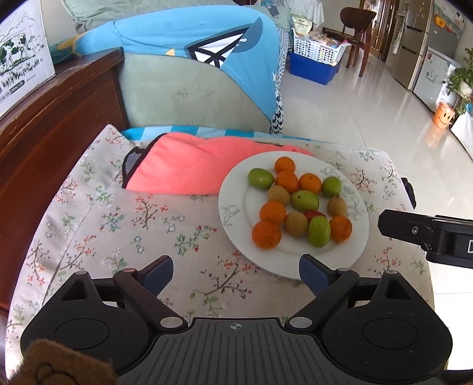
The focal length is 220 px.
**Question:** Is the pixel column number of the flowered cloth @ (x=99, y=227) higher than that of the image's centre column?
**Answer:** no

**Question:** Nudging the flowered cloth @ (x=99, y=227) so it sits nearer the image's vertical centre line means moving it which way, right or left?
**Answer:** right

